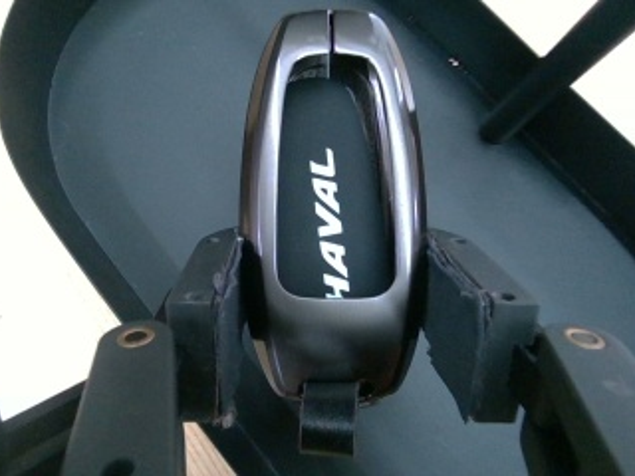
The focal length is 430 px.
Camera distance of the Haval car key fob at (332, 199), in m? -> around 0.091 m
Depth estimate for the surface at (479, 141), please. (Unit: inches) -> around 6.6 in
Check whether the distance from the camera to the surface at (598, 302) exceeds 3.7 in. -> yes
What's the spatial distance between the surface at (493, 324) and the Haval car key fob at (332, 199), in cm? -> around 3.9 cm
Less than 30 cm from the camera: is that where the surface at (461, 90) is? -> yes
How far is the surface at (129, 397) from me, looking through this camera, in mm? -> around 54 mm
